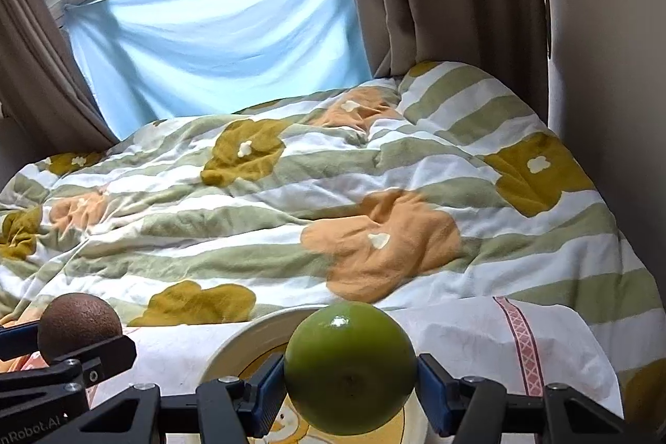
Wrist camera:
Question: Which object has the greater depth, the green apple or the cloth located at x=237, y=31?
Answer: My answer is the cloth.

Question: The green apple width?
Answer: Probably around 4.6 centimetres.

